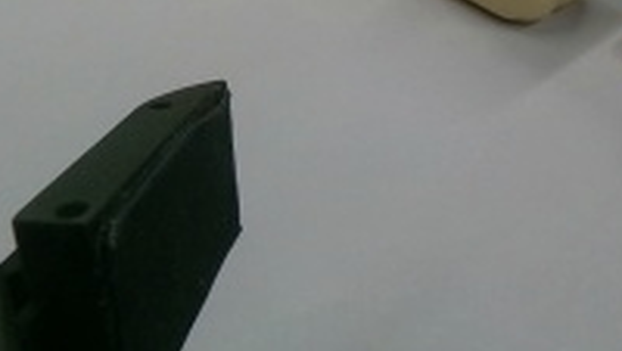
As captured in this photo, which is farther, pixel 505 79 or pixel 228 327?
pixel 505 79

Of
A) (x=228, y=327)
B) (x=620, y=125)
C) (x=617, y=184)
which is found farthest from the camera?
(x=620, y=125)

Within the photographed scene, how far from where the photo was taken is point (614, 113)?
300 mm

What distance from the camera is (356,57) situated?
323 mm

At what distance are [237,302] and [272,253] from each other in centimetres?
2.2

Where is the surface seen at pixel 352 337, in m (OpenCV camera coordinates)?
(0.014, 0.051, 0.220)

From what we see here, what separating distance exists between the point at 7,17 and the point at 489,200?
237mm

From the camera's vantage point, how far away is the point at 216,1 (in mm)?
352

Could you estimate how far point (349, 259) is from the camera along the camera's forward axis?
0.791ft

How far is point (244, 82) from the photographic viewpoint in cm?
30.7

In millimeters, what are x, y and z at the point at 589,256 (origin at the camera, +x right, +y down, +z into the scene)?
(104, 31, 243)

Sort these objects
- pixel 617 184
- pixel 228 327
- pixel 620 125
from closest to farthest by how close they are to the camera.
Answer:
pixel 228 327 < pixel 617 184 < pixel 620 125

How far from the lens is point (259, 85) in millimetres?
306

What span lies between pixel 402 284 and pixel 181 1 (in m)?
0.197

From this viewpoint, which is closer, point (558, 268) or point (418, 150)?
point (558, 268)

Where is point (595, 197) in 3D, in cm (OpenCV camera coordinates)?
(11.6, 1.0, 26.3)

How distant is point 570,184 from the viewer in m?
0.268

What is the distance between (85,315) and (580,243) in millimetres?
212

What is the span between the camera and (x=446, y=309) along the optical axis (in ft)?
0.746

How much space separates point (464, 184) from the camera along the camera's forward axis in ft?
0.874

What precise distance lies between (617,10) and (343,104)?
0.612 ft

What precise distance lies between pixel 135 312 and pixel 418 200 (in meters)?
0.192

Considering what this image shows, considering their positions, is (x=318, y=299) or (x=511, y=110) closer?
(x=318, y=299)
